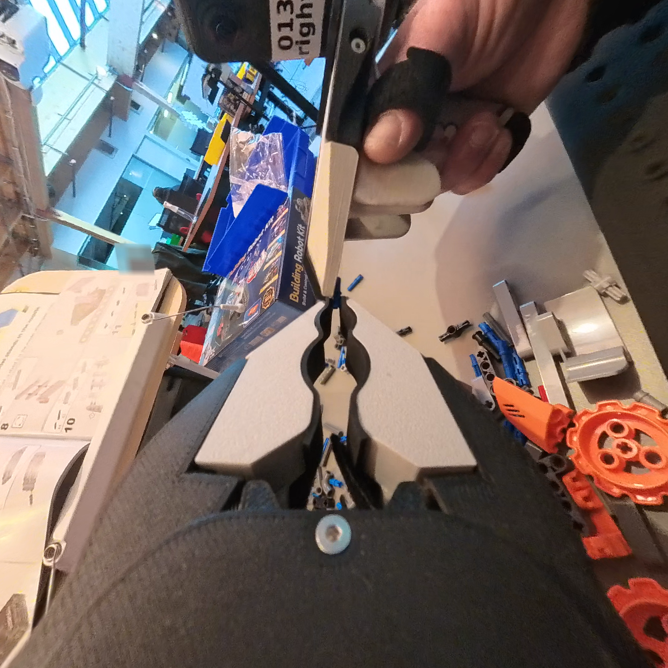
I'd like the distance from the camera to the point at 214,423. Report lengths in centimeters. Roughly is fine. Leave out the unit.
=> 7
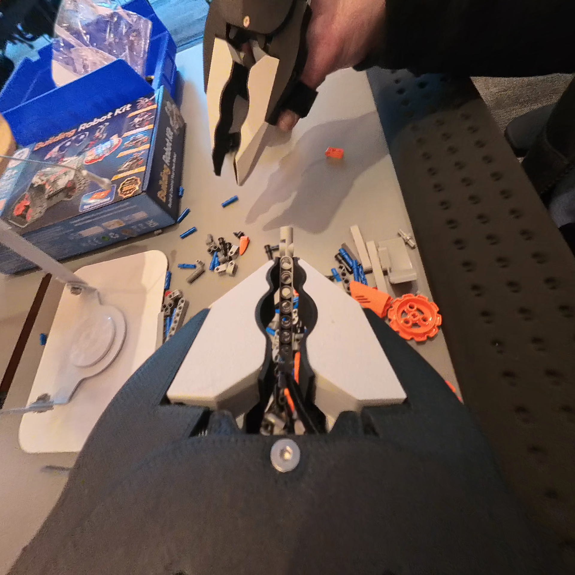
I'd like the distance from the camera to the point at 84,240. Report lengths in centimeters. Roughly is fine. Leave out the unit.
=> 34
